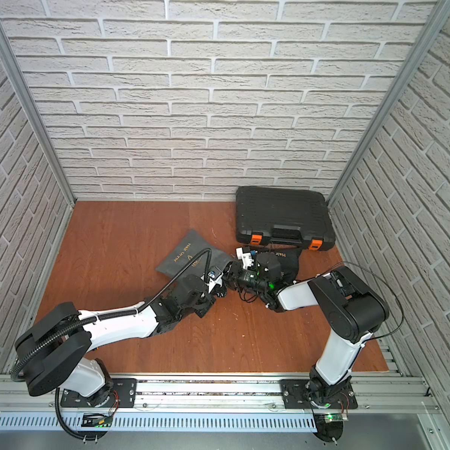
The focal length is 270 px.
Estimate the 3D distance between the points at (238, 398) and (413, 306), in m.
0.585
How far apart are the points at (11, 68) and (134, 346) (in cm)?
91.6
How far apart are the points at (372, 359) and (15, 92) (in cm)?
138.3
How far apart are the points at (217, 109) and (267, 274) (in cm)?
58.3
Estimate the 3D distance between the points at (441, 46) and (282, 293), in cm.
79.0
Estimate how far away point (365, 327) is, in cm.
49.6
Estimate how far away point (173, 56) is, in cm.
80.9
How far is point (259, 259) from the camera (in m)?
0.787
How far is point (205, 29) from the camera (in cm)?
75.7
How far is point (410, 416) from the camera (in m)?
0.753
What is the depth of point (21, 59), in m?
0.821
